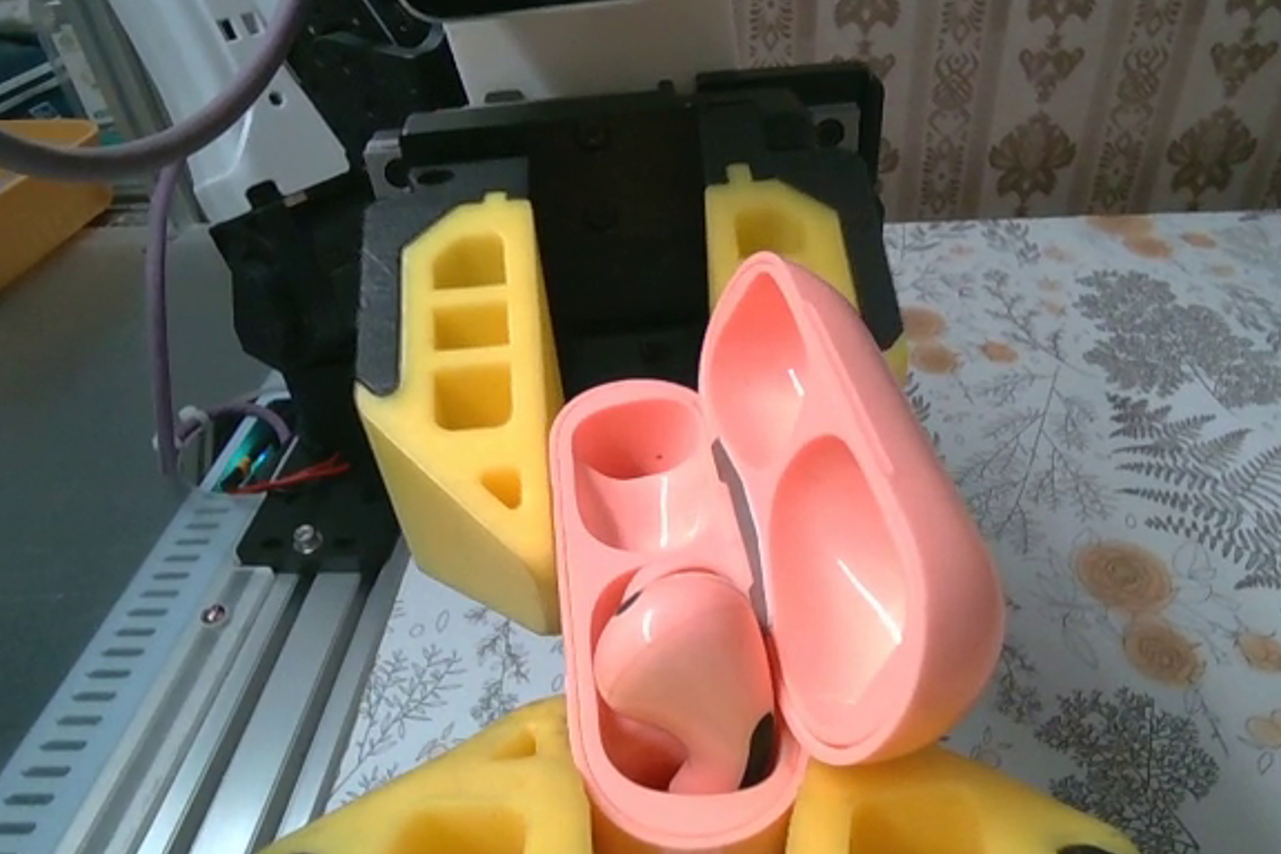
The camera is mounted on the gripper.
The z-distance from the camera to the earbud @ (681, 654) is 71 mm.
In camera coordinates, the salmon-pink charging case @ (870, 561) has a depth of 75 mm.
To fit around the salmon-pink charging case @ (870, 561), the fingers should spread 40 mm.
